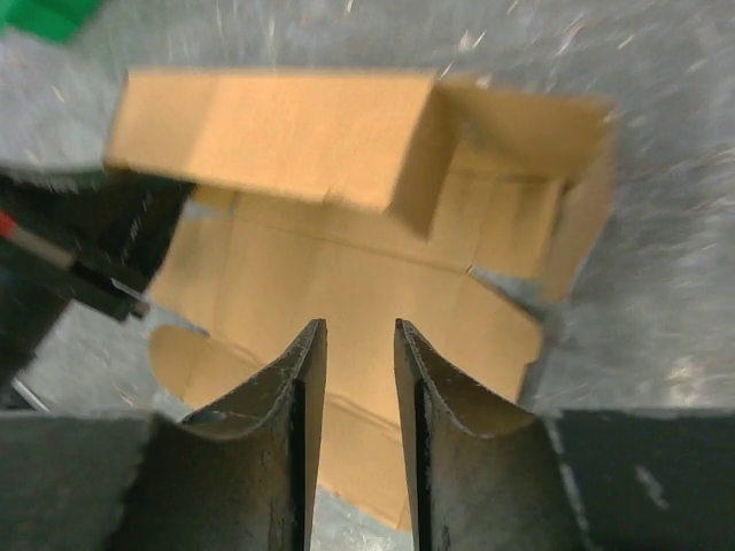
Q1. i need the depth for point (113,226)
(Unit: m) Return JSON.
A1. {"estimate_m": 0.233}

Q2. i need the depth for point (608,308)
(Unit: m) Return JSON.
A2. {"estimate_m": 0.197}

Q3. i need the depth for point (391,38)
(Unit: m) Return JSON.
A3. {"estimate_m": 0.257}

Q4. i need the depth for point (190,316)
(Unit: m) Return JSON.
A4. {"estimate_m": 0.334}

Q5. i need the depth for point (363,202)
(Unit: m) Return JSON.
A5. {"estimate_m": 0.147}

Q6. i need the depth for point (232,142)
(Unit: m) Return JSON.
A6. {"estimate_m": 0.183}

